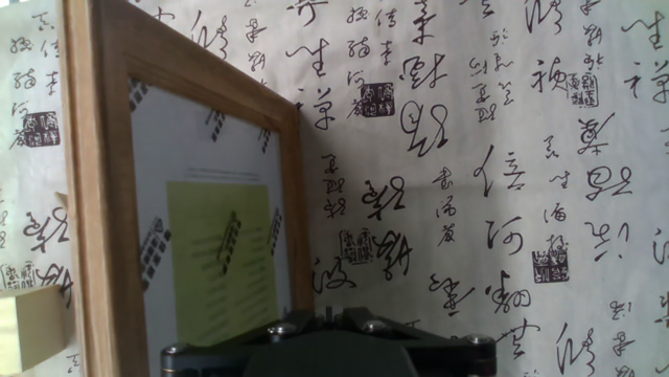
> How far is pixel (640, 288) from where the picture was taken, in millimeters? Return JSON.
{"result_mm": 424}
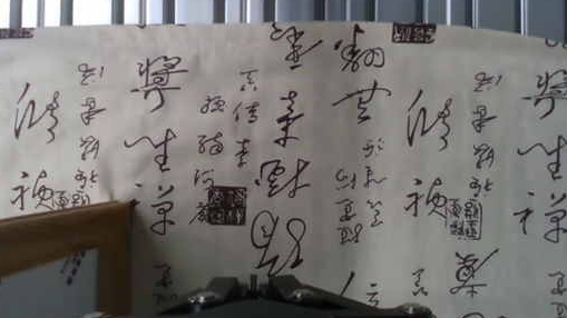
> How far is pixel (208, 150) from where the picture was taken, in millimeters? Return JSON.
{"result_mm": 393}
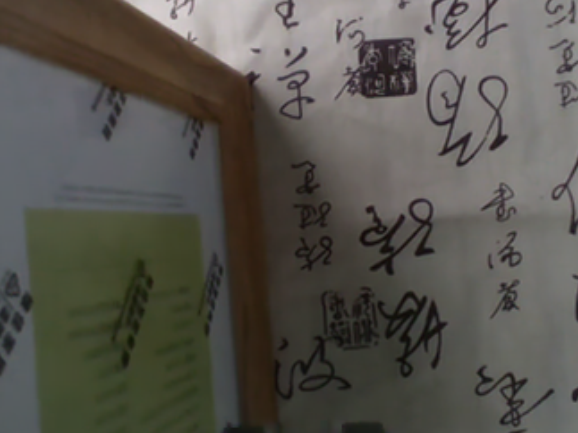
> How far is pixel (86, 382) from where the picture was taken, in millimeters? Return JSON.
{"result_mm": 260}
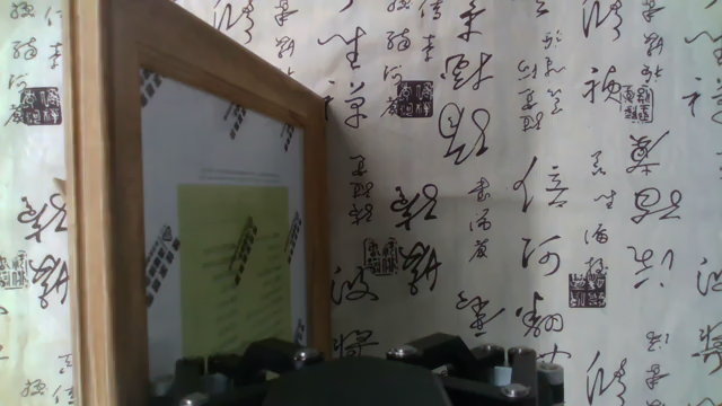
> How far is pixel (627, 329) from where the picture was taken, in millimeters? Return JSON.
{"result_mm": 426}
